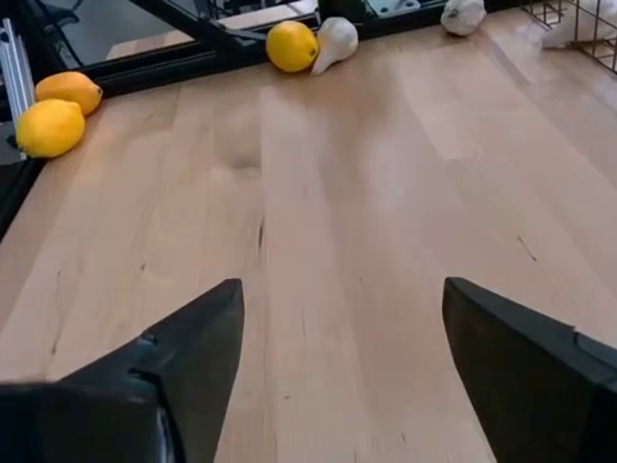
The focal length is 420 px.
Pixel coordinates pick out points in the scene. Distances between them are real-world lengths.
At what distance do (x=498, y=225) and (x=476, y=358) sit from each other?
0.657 ft

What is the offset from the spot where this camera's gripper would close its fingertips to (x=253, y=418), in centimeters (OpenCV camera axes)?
(-3.6, 7.5, 9.9)

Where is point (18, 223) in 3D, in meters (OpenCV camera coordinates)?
(-0.254, -0.007, 0.359)

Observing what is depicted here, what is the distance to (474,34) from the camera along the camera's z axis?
458 mm

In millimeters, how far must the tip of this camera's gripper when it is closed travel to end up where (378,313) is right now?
136

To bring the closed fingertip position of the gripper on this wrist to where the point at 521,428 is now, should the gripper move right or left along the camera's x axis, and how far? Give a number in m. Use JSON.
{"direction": "right", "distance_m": 0.030}

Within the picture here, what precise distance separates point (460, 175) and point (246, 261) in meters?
0.167

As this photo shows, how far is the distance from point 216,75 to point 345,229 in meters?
0.312

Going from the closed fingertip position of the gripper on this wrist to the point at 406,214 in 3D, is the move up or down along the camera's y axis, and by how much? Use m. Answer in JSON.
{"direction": "up", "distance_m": 0.030}

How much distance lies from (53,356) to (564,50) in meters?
0.497

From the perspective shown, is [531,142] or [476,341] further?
[531,142]

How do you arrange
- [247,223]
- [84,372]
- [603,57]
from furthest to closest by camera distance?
[603,57], [247,223], [84,372]

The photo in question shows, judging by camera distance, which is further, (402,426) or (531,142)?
(531,142)

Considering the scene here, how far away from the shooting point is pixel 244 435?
0.204 metres

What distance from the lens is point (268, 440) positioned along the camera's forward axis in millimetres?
200

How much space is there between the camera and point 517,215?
27.2 cm

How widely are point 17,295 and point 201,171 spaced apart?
16.7 cm

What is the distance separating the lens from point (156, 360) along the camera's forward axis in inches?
2.56

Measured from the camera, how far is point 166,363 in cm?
6.4

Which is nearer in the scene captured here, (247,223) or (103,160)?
(247,223)

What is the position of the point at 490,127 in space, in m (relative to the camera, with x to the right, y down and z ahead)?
(0.147, -0.084, 0.339)

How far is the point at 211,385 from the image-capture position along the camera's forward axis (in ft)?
0.267

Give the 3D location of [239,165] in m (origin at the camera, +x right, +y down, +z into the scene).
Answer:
(-0.060, -0.057, 0.361)

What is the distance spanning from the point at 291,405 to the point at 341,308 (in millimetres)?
62

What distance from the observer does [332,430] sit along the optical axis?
0.199 m

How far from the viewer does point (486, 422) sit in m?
0.087

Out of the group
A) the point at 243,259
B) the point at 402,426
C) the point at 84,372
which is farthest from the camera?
the point at 243,259
